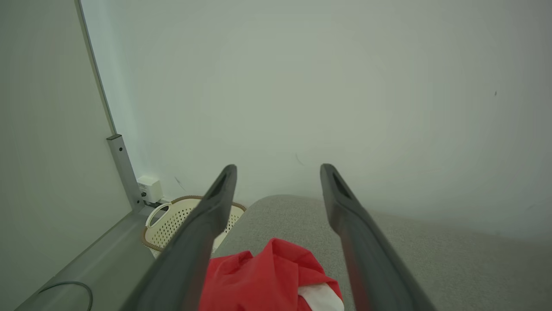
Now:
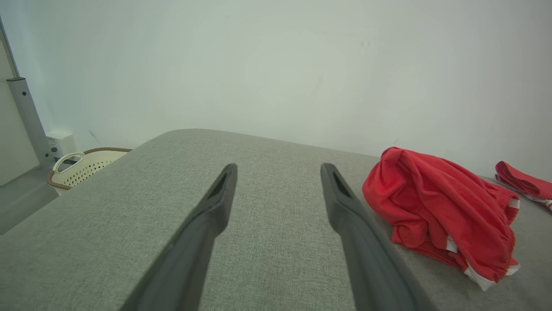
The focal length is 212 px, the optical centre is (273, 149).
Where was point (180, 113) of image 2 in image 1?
[266, 166]
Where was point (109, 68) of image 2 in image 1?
[196, 121]
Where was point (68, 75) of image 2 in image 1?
[157, 126]
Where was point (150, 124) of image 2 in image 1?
hidden
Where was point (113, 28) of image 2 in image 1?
[201, 81]
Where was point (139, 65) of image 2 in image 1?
[226, 117]
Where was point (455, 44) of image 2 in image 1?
out of view
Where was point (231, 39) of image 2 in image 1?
[331, 87]
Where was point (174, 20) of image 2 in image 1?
[265, 70]
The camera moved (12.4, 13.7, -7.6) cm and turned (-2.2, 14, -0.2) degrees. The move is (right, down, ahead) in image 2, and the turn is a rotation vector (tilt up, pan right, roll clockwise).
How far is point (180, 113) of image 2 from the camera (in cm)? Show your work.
In image 1: (266, 166)
Lens distortion: small
With the camera's turn undone = (266, 166) rotated by (2.2, -14, 0.2) degrees = (213, 158)
Parallax in y = 158 − 113 = 45 px
Pixels from centre = 158 − 149 = 9 px
Depth = (focal length × move down − pixels from centre × move ahead) / parallax = (212 × 13.7 − 9 × (-7.6)) / 45 = (2904.4 − (-68.4)) / 45 = 2972.8 / 45 = 66.1 cm
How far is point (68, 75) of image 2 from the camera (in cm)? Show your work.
In image 1: (157, 126)
Lens distortion: too large to triangulate
Estimated depth ≈ 64.1 cm
